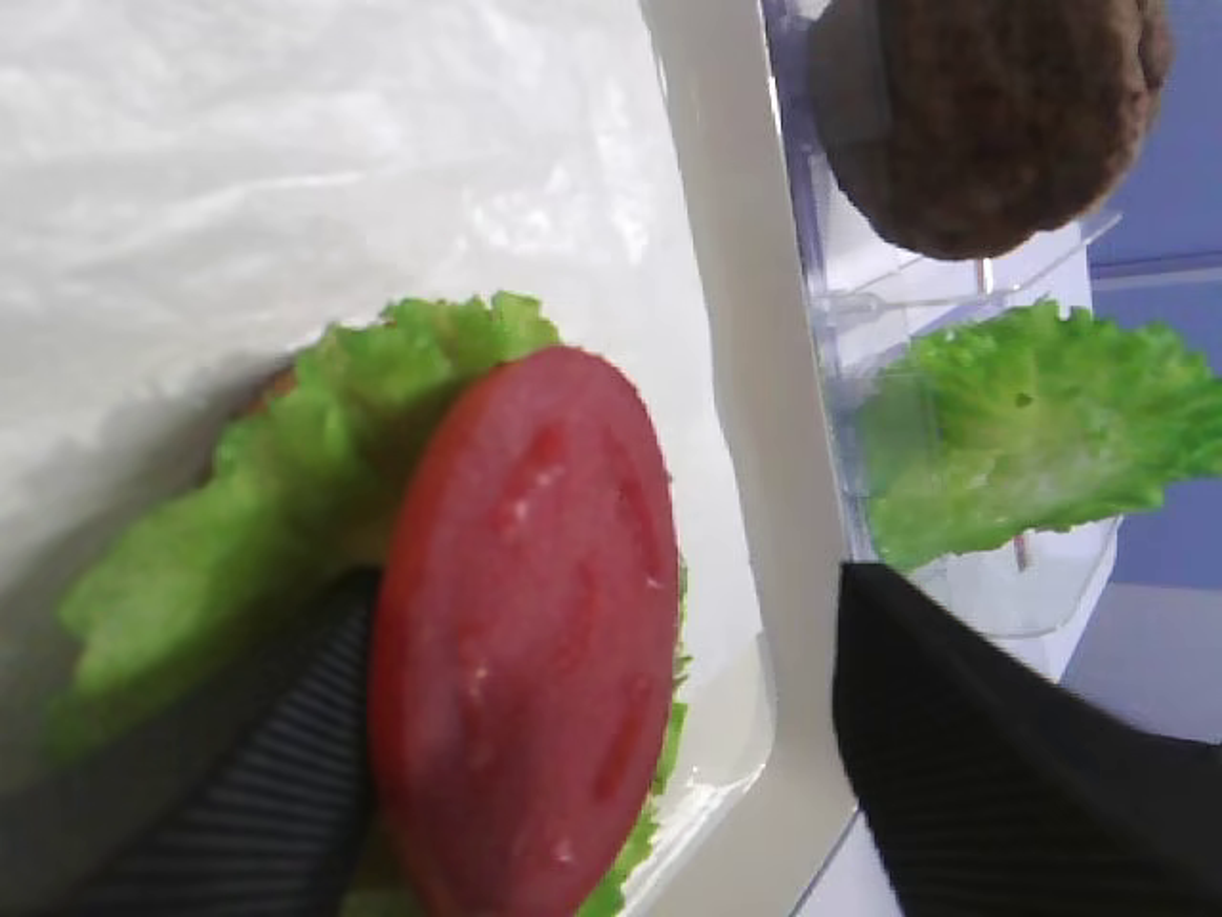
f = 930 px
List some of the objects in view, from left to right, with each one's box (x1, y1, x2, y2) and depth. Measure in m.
1. white paper sheet: [0, 0, 760, 778]; 0.132 m
2. white tray: [0, 0, 853, 917]; 0.132 m
3. green lettuce leaf: [48, 292, 559, 760]; 0.118 m
4. clear plastic container: [764, 0, 1119, 638]; 0.281 m
5. brown meat patty: [811, 0, 1174, 260]; 0.247 m
6. green lettuce leaf: [857, 298, 1222, 569]; 0.286 m

